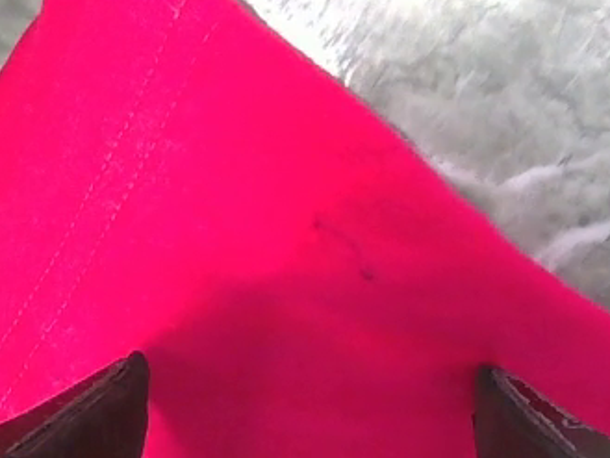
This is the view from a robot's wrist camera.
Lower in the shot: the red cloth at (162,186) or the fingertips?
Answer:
In the shot, the fingertips appear lower than the red cloth at (162,186).
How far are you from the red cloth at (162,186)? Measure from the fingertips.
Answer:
5 centimetres from the fingertips.
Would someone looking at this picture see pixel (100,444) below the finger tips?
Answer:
Yes.
